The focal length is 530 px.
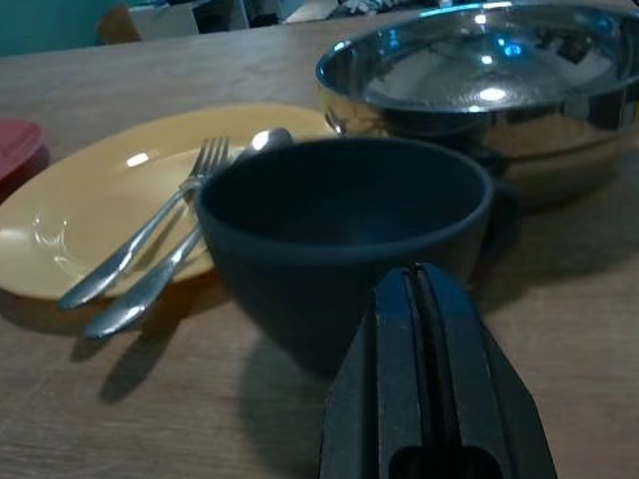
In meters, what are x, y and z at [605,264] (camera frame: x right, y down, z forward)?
(0.117, 0.010, 0.208)

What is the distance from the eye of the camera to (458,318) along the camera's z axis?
8.1 centimetres

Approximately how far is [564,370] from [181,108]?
0.390m

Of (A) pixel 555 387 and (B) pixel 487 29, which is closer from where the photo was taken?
(A) pixel 555 387

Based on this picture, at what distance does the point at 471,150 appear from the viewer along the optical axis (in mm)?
202

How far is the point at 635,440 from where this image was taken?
14.6 centimetres

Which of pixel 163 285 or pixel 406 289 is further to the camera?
pixel 163 285

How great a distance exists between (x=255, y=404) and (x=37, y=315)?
0.132 metres

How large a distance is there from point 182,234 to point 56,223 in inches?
3.42

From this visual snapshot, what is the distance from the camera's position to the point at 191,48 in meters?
0.660

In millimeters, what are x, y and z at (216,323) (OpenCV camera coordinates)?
(-43, 35, 226)

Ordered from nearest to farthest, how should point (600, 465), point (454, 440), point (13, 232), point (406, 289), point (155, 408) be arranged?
point (454, 440) < point (406, 289) < point (600, 465) < point (155, 408) < point (13, 232)

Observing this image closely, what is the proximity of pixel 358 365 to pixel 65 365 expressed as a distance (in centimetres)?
18.4

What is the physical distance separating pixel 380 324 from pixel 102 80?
0.616m

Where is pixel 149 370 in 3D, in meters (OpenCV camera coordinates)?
(-0.066, 0.050, 0.212)

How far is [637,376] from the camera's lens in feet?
0.535

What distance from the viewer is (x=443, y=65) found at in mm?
297

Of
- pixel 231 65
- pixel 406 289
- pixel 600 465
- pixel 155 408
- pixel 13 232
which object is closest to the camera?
pixel 406 289

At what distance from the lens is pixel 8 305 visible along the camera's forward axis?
0.883 feet

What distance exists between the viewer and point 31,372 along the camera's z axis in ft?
0.734

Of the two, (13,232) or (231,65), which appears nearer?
(13,232)

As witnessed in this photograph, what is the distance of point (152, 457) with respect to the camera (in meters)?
0.177

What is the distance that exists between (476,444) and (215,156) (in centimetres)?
29.2
